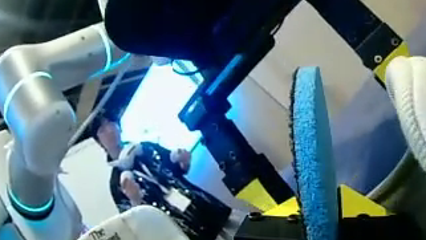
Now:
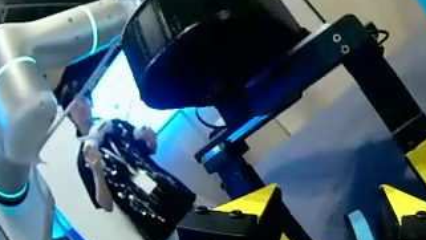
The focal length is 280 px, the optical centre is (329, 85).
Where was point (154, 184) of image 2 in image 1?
[188, 202]
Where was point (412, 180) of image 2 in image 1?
hidden
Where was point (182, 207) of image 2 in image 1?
[217, 220]
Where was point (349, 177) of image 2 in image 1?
[368, 155]
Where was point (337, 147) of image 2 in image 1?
[357, 132]
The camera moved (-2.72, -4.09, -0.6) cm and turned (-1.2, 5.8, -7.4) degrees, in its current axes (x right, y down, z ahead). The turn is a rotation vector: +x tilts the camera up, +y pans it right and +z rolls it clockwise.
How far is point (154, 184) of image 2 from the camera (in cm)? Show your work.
Same point in image 1: (188, 202)
Lens distortion: too large to triangulate
Depth ≈ 118.1 cm
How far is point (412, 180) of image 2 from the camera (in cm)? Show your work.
Same point in image 1: hidden, so can't triangulate
Depth ≈ 29.5 cm
